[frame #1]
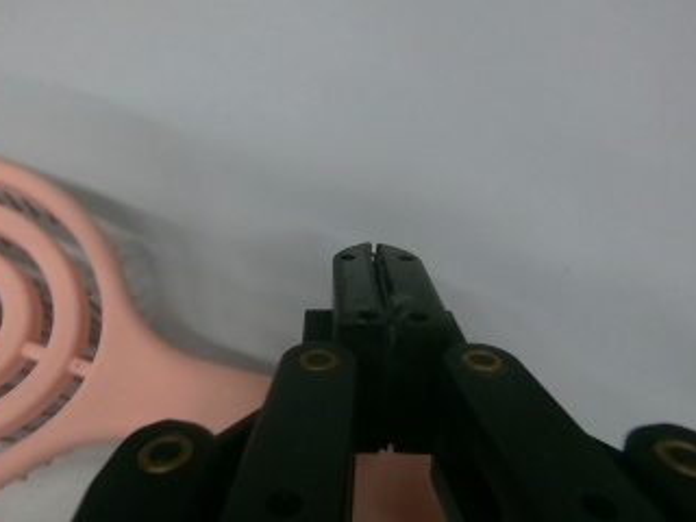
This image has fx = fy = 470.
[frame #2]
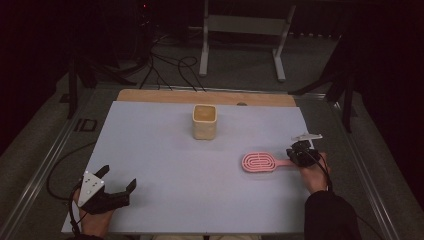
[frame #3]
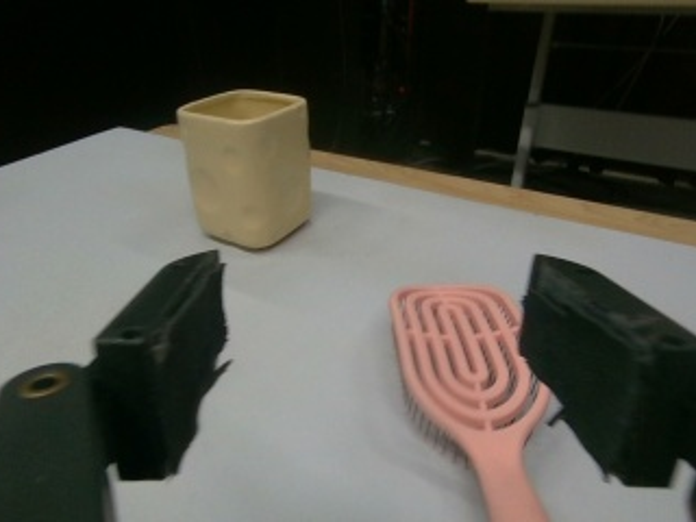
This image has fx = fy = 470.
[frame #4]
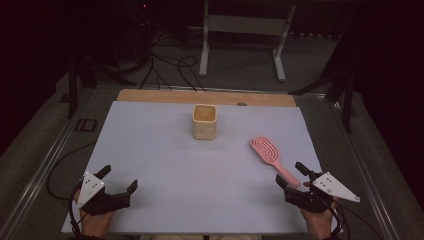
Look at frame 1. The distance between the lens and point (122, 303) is 4.1 in.
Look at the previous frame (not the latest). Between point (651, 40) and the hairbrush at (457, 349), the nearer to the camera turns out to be the hairbrush at (457, 349).
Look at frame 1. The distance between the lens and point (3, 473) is 3.6 in.
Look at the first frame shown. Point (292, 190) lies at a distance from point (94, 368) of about 3.1 in.
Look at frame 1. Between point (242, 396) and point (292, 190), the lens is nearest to point (242, 396).
